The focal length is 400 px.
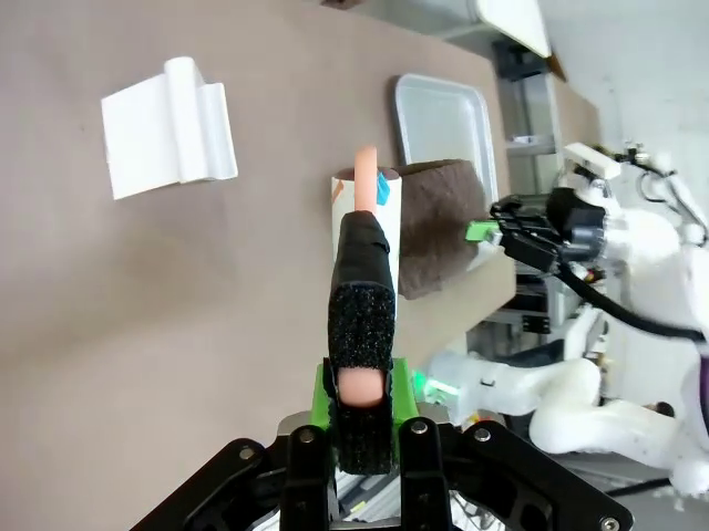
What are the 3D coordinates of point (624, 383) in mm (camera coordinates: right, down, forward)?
(2759, 1023, 3516)

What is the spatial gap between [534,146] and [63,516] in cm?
223.2

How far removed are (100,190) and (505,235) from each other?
0.428m

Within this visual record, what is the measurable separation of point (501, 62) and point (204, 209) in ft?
11.830

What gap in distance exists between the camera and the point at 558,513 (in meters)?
0.072

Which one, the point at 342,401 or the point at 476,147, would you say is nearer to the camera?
the point at 342,401

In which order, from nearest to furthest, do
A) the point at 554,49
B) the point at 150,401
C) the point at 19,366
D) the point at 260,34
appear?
the point at 19,366, the point at 150,401, the point at 260,34, the point at 554,49

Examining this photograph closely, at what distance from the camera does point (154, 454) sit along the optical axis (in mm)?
373

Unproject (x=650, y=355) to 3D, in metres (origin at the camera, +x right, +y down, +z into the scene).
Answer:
(2.916, 0.702, 3.280)

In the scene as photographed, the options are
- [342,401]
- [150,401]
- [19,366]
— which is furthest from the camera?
[150,401]

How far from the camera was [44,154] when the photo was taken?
272 millimetres

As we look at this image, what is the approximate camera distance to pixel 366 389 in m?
0.117

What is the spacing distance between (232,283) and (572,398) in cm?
71.1

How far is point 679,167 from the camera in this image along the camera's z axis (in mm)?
2744

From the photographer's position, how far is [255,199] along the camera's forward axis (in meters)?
0.448

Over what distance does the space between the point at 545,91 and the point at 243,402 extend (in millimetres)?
3981

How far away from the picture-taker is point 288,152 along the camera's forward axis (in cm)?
47.5

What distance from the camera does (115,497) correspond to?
33.6 centimetres

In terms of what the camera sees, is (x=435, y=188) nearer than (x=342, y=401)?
No

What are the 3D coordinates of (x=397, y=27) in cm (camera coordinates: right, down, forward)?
(6.1, -45.8, 60.3)

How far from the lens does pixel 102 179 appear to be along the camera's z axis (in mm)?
319

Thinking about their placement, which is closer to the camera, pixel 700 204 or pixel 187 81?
pixel 187 81

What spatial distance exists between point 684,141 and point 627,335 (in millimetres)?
2006
